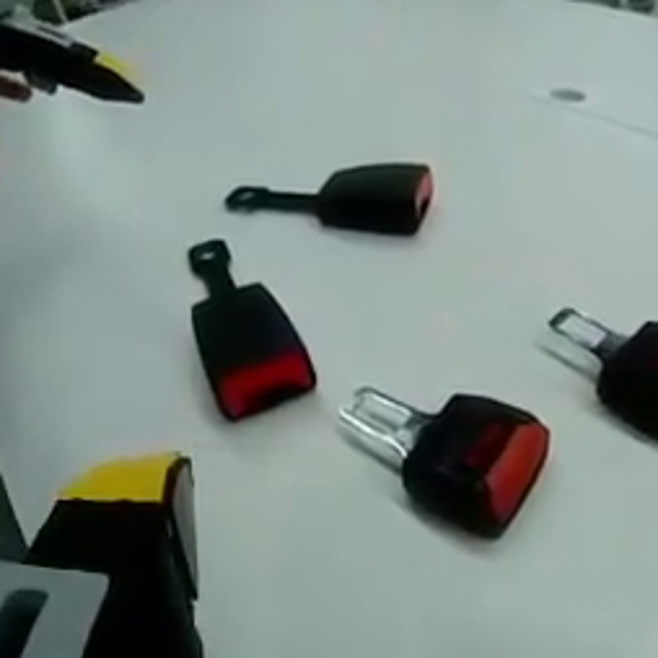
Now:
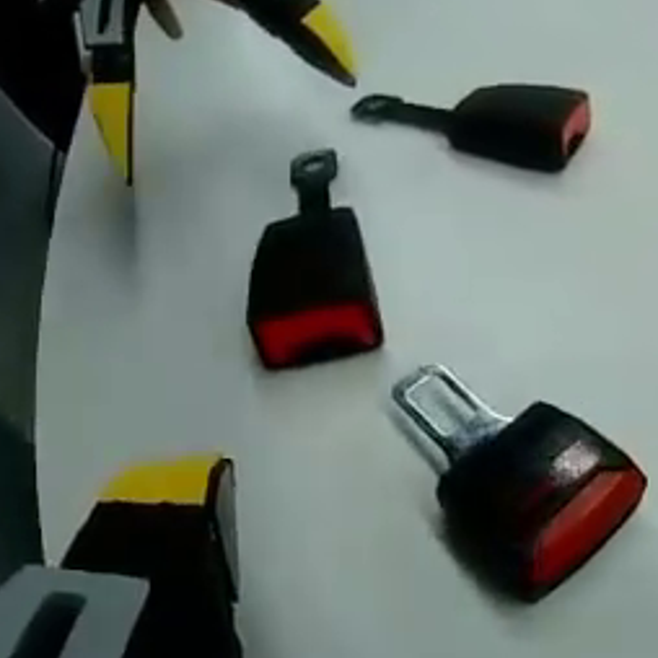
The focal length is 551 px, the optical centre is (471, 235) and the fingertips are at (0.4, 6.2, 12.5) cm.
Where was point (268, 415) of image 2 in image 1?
[238, 455]
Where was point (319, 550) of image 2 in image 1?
[318, 544]
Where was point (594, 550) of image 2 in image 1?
[527, 488]
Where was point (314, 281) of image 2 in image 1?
[251, 342]
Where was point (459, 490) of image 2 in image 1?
[419, 464]
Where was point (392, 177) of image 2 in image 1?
[277, 255]
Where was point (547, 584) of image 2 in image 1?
[502, 523]
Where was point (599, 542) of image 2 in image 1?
[529, 480]
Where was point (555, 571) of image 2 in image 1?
[505, 504]
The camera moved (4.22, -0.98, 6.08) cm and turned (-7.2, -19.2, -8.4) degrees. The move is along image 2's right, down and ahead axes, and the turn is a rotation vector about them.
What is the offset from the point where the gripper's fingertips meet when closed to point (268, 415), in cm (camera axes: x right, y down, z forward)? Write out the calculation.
Same point in image 1: (238, 455)
Lens distortion: too large to triangulate
Depth ≈ 19.7 cm
Right of the camera ≈ -8.0 cm
Down from the camera ≈ 7.1 cm
From the fingertips = (right, down, depth) - fingertips = (-8.0, 7.1, 19.7) - (0.4, 6.2, 12.5) = (-8.4, 0.9, 7.2) cm
Between the fingers? no
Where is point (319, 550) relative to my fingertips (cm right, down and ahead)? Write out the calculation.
Same point in image 1: (318, 544)
Lens distortion: significant, but it mostly cancels in the depth
With the camera's turn undone = (318, 544) rotated by (7.2, 19.2, 8.4) degrees = (475, 437)
Parallax in x = 475 - 319 = 156 px
Pixels from centre = 475 - 471 = 4 px
Depth = (focal length * move right - pixels from centre * move ahead) / parallax = (551 * 4.22 - 4 * 6.08) / 156 = (2325.22 - 24.32) / 156 = 2300.9 / 156 = 14.7 cm
Right of the camera ≈ -4.8 cm
Down from the camera ≈ 9.8 cm
From the fingertips = (right, down, depth) - fingertips = (-4.8, 9.8, 14.7) - (0.4, 6.2, 12.5) = (-5.2, 3.6, 2.2) cm
Between the fingers? no
